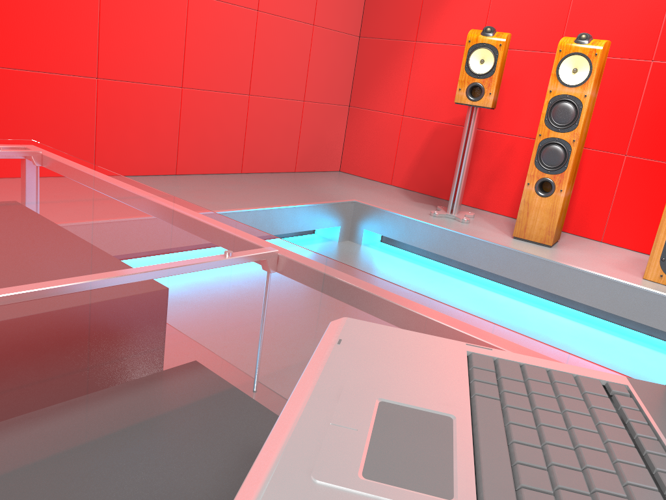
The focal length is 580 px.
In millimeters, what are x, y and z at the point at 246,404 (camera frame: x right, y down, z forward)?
(-55, 99, 368)

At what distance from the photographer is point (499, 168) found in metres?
3.66

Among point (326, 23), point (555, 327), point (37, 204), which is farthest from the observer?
point (326, 23)

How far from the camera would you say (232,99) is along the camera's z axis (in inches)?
140

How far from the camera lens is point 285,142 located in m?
4.00

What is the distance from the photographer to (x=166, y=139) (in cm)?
329

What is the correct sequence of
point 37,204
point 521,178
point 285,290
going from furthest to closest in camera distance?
point 521,178
point 37,204
point 285,290

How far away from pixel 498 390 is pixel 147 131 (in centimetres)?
309

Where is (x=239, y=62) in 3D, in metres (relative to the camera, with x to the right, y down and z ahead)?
(-0.57, -1.14, 3.51)

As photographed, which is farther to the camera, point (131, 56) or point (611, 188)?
point (611, 188)

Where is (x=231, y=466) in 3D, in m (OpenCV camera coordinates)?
(-0.05, 0.12, 0.31)

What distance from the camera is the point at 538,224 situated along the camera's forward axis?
9.80 ft

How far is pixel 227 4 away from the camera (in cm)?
333

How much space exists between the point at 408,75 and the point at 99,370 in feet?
12.8

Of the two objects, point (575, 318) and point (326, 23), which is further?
point (326, 23)

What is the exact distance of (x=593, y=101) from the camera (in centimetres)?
290

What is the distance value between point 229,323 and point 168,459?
7.2 inches

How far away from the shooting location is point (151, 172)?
10.7 feet

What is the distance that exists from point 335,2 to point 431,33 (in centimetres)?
70

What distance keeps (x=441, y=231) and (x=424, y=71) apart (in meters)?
1.40

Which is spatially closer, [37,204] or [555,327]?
[37,204]

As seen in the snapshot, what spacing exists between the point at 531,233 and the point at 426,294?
70cm

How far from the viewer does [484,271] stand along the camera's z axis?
3.16 meters
